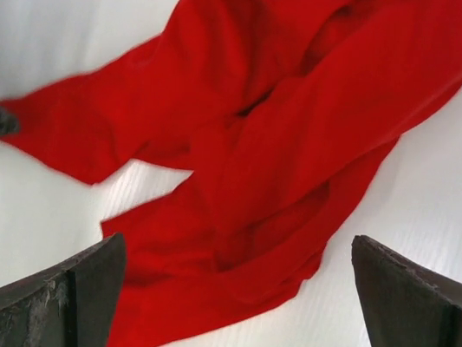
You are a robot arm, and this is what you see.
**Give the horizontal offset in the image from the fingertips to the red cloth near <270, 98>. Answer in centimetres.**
2.0 centimetres right

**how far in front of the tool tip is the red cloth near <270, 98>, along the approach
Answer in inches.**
Around 6.0 inches

